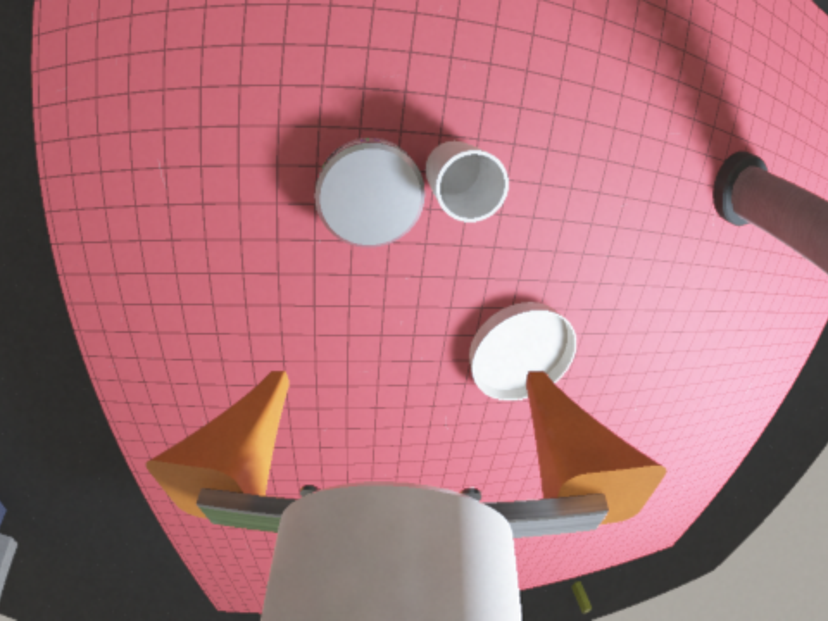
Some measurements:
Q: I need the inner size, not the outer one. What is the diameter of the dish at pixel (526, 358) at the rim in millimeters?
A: 116 mm.
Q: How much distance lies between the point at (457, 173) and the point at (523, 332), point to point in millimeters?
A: 186 mm.
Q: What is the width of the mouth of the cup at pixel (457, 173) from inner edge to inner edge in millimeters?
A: 50 mm.
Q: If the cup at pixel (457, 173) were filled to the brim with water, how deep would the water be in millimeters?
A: 57 mm.
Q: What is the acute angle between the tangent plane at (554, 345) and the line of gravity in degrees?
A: 89°.
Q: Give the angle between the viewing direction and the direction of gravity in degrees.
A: 32°.
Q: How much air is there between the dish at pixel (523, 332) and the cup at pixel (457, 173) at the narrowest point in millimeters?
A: 127 mm.
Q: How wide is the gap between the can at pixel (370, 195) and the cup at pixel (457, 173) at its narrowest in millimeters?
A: 5 mm.
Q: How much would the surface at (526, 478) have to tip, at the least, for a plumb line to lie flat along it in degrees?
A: 90°.
